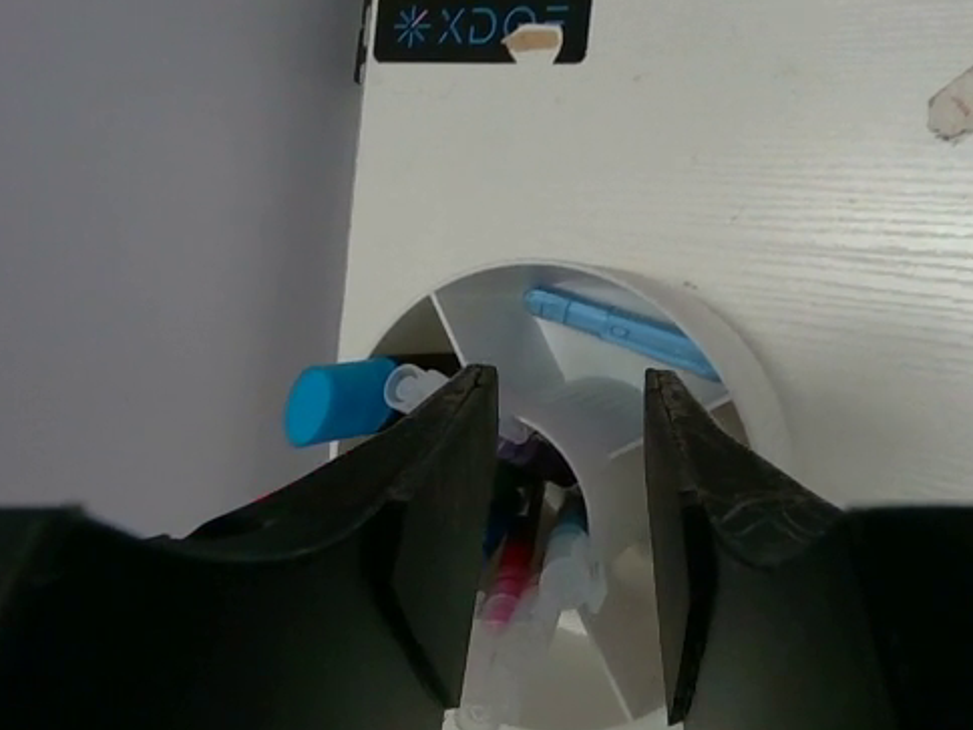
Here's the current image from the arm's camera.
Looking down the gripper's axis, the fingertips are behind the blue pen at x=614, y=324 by 3.6 inches.
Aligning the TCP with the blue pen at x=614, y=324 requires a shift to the right.
